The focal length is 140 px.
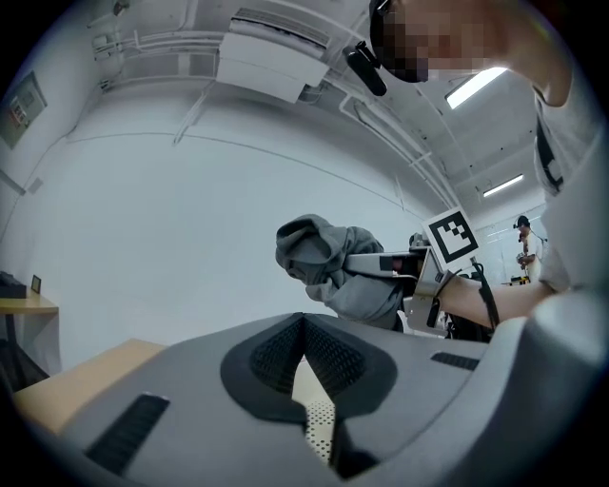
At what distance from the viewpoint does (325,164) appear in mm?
1355

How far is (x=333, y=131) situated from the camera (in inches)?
66.29

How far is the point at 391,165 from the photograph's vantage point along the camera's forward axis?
2.23 metres

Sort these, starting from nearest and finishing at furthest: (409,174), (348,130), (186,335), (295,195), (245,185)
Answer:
(186,335)
(245,185)
(295,195)
(348,130)
(409,174)

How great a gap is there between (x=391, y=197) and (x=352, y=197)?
0.88 meters

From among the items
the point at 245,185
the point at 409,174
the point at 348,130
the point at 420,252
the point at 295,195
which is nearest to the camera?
the point at 420,252

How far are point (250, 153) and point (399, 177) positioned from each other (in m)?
2.51

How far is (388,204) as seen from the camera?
1.70m

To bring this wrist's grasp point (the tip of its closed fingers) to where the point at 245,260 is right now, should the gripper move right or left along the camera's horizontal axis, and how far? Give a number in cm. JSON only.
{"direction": "left", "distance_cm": 35.0}

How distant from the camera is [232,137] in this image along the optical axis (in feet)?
3.19

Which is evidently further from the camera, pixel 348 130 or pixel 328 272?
pixel 348 130

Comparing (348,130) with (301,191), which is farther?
(348,130)

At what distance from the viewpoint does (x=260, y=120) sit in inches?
46.09

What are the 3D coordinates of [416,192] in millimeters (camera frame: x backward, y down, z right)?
(-2437, -1036, 2318)

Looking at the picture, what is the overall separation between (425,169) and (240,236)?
2852mm

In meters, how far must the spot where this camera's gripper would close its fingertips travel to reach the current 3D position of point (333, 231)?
0.12

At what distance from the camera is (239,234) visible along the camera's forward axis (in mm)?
820

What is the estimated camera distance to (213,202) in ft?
2.61

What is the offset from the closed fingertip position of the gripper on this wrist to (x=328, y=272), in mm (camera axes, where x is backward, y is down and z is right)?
(-101, -8, 29)

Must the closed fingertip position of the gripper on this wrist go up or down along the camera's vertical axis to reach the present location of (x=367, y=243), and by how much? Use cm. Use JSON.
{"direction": "up", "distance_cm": 5.3}

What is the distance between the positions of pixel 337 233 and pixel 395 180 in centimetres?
260.8

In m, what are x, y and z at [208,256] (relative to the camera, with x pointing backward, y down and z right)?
(-0.712, 0.076, -0.528)

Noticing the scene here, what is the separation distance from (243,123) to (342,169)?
111.5 centimetres

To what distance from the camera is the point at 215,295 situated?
26.62 inches

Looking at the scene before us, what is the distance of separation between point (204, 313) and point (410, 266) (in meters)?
0.88

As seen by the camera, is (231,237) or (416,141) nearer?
(231,237)

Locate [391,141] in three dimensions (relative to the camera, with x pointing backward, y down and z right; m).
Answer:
(-1.458, -1.313, 1.131)
